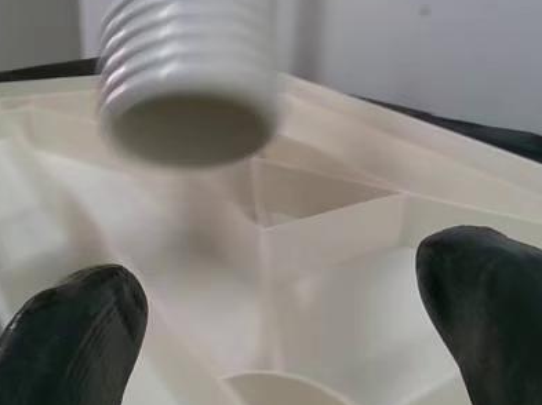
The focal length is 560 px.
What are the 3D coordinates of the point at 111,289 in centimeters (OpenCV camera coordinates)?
(-2.5, 1.4, 8.6)

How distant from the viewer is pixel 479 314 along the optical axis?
82 millimetres

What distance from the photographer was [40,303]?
3.09 inches

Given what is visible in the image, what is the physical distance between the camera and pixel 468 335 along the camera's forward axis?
86 mm

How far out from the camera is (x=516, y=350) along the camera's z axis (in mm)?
72

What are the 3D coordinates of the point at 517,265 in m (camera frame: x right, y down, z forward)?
(0.034, 0.009, 0.078)

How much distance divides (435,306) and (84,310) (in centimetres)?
6.0

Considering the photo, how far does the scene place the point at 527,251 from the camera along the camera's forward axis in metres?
0.08

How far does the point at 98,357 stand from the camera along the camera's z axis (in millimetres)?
74

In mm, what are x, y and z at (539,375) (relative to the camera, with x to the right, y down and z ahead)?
(32, 21, 67)

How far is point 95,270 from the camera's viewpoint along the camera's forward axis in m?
0.09

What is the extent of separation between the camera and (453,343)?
9.4cm

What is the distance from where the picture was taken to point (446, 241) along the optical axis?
0.10 metres
